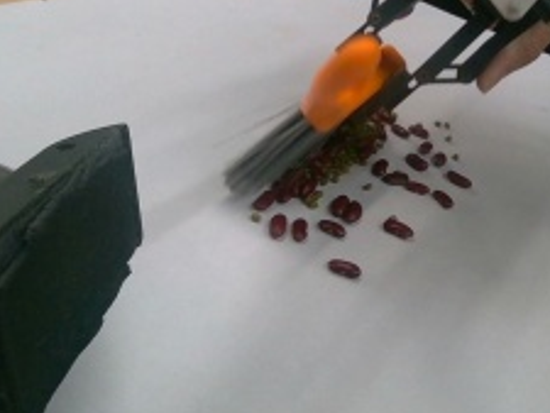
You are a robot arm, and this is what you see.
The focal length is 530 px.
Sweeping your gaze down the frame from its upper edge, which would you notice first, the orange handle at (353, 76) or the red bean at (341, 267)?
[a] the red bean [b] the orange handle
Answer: [b]
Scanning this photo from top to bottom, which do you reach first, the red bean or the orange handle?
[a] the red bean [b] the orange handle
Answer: [b]
